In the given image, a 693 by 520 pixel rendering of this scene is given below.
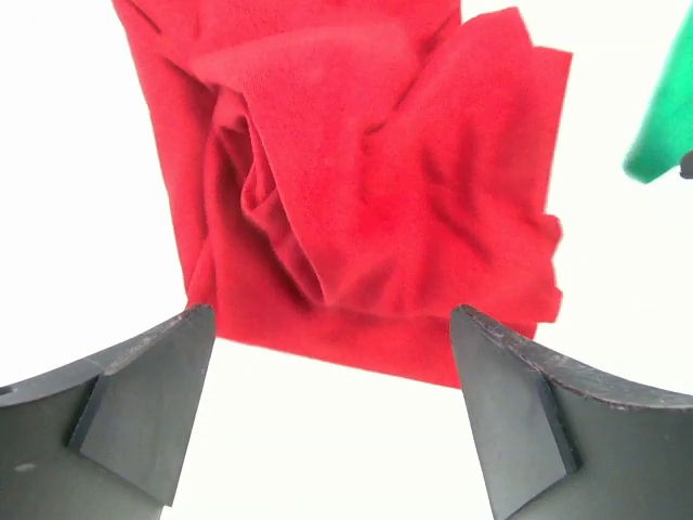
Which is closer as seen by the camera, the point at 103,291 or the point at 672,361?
the point at 103,291

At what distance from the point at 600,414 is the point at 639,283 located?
26.2cm

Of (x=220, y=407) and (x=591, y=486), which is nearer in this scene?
(x=591, y=486)

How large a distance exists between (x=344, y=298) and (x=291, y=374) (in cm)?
6.1

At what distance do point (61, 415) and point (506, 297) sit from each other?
0.658 feet

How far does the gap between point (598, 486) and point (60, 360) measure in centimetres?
23.9

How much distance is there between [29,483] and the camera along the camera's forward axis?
0.07m

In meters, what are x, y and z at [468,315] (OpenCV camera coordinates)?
(0.037, 0.015, 0.132)

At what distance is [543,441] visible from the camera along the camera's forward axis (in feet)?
0.27

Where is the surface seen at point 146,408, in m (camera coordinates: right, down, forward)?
(-0.048, 0.034, 0.100)

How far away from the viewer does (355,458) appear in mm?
239

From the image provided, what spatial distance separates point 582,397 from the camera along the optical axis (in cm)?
6.9

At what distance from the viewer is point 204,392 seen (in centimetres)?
22.6

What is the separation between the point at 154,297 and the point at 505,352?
0.18m

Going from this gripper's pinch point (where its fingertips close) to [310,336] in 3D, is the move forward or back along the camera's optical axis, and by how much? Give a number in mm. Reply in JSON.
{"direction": "forward", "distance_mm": 70}

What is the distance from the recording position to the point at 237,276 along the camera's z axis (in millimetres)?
207

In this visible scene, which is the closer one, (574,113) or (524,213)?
(524,213)

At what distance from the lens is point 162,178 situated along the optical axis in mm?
211

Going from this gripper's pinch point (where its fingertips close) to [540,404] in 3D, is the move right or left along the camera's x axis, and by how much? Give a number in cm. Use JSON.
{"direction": "right", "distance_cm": 4.3}

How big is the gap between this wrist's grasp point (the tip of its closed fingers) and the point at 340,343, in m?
0.08

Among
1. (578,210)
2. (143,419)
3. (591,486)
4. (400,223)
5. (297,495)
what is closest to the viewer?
(591,486)

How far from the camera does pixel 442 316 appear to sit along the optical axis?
22.1cm

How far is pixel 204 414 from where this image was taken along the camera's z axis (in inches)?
8.88

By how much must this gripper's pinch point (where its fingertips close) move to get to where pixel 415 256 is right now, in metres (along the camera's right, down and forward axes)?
(0.038, -0.021, 0.060)

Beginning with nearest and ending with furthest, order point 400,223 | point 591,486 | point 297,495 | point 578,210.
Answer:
point 591,486 → point 400,223 → point 297,495 → point 578,210

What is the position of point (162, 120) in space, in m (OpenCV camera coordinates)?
(-0.092, -0.072, 0.208)

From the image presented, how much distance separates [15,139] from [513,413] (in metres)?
0.26
